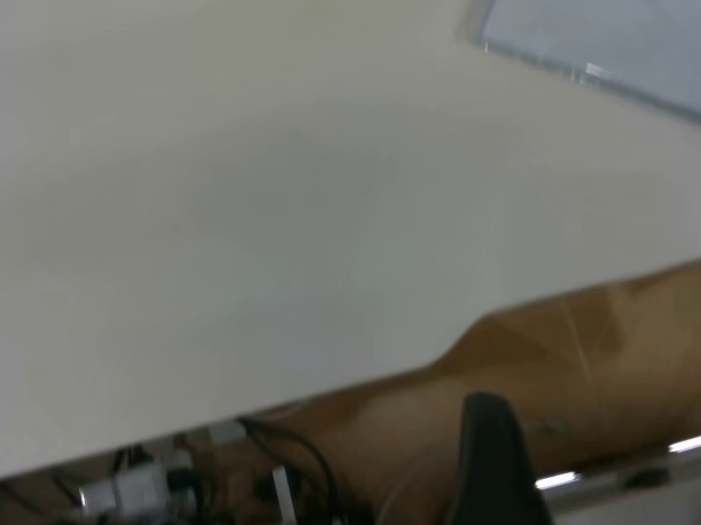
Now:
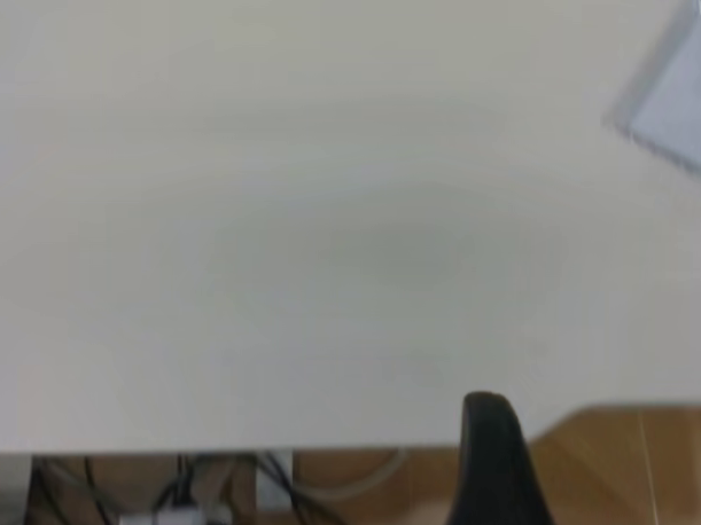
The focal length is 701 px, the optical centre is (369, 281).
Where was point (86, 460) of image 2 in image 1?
hidden
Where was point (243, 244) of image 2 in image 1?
[113, 226]
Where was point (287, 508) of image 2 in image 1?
[242, 436]
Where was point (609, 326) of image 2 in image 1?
[496, 229]
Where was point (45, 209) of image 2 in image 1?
out of view
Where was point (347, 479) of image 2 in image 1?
hidden
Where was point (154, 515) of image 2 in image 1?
[112, 478]
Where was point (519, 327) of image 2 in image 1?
[411, 249]
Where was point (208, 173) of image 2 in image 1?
[54, 156]
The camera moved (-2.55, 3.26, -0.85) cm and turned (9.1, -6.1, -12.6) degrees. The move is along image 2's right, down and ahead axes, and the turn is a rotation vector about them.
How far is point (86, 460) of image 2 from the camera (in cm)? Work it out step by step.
In image 1: hidden, so can't triangulate
Estimated depth ≈ 118.3 cm
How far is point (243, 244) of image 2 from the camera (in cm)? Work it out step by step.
In image 1: (113, 226)
Lens distortion: small
Without the rotation = (113, 226) rotated by (-9.1, 6.1, 12.6) degrees = (201, 292)
Disparity in y = 292 - 244 = 48 px
Pixels from centre = 292 - 281 = 11 px
Depth = (focal length · move down - pixels from centre · move ahead) / disparity = (701 · 3.26 - 11 · (-0.85)) / 48 = (2285.26 - (-9.35)) / 48 = 2294.61 / 48 = 47.8 cm
